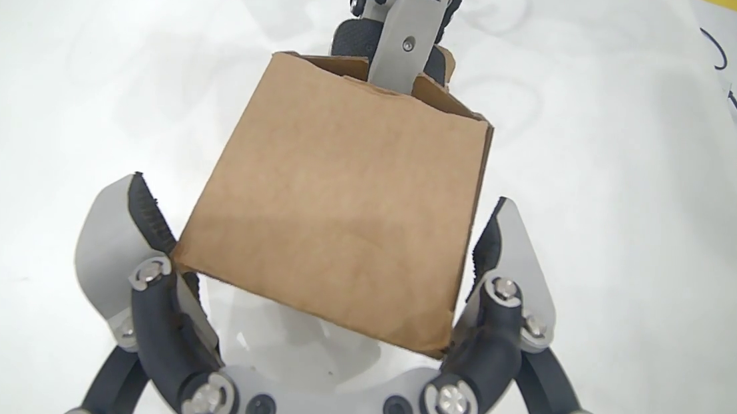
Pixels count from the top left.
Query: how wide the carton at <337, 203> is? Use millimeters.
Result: 79 mm
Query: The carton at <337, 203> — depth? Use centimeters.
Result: 9.2 cm
